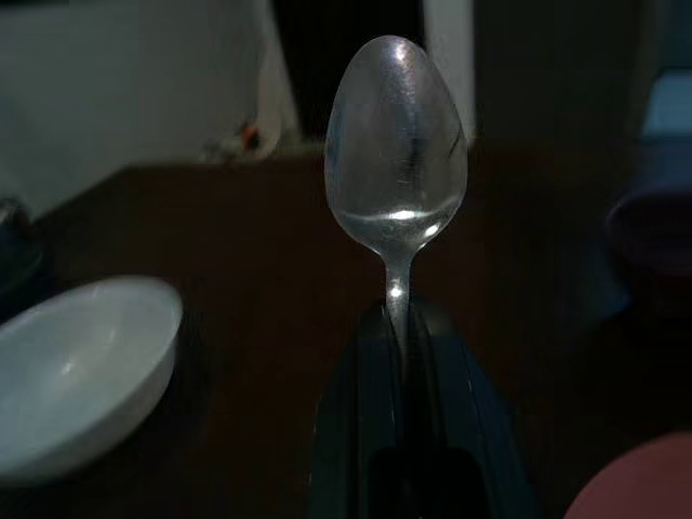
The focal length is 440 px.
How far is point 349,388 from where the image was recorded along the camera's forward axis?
0.248ft

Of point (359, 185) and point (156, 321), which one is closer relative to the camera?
point (359, 185)

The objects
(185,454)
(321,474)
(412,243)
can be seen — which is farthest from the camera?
(185,454)

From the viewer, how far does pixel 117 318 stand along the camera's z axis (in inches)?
14.37

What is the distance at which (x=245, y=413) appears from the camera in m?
0.290

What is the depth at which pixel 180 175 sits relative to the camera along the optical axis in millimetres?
810

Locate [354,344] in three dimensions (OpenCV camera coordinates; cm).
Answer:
(0.1, 1.7, 8.4)

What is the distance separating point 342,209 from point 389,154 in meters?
0.022

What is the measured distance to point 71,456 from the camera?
26.0cm

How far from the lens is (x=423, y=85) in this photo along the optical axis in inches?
4.86

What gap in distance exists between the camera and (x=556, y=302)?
0.329 m

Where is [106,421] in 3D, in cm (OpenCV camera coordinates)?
(-14.3, 9.8, 26.5)

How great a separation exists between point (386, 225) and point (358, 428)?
6.7cm

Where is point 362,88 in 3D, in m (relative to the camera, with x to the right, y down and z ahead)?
(0.005, -0.047, 0.125)

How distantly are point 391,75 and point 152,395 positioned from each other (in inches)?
10.32

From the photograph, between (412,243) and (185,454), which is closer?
(412,243)

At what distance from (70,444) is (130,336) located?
0.363ft

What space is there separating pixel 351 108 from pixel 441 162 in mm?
30

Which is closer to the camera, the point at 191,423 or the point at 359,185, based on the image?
the point at 359,185

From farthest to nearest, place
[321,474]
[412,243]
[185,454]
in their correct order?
1. [185,454]
2. [412,243]
3. [321,474]

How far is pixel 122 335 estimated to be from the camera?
1.180 feet

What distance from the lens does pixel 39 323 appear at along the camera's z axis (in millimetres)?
350

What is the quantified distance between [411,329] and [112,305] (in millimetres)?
341
